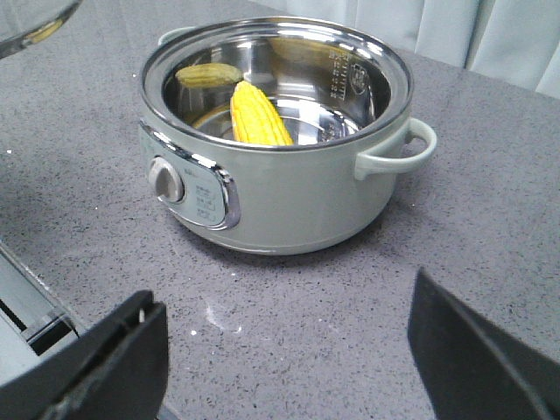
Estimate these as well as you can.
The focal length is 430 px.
<question>How far apart, point to point, are the pot located at (288, 202) and the surface at (364, 393) in cm?</question>
<answer>14.9 centimetres.</answer>
<question>What is the range offset of the surface at (102, 130) behind the yellow corn located at (258, 115) in cm?</question>
<answer>14.0 centimetres.</answer>
<question>Am I right that the pot located at (288, 202) is closer to the camera than the surface at (106, 261), or not? (yes/no)</question>
<answer>Yes.</answer>
<question>Could you estimate how far the surface at (153, 207) is from the camera in cm?</question>
<answer>45.0 centimetres.</answer>
<question>Less than 4.6 centimetres from the camera: is that where the surface at (146, 353) is? (yes/no)</question>
<answer>No.</answer>
